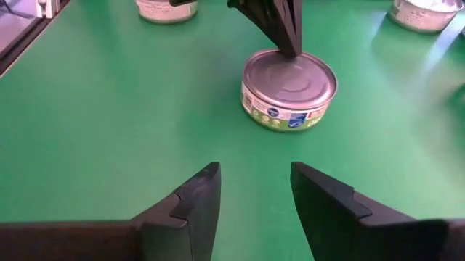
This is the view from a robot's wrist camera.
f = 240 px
1. How far are the tips of the gripper jaws from the tin at (288,88)?
118 mm
